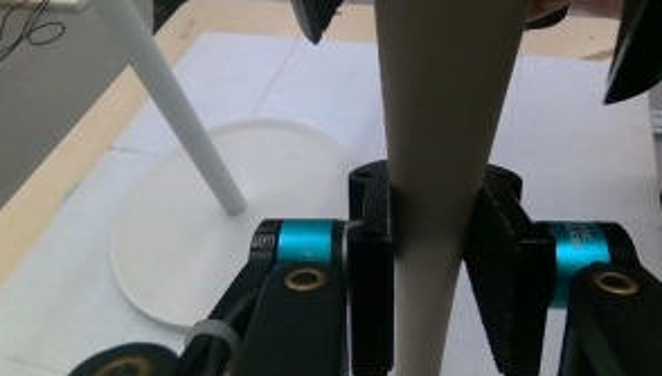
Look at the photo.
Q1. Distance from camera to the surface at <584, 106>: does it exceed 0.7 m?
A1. No.

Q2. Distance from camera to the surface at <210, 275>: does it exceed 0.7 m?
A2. No.

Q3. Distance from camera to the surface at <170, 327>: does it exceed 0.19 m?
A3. Yes.

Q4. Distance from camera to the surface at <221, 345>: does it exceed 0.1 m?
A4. No.

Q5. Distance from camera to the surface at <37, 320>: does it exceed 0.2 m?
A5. Yes.

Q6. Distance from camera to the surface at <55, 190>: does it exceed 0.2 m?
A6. Yes.

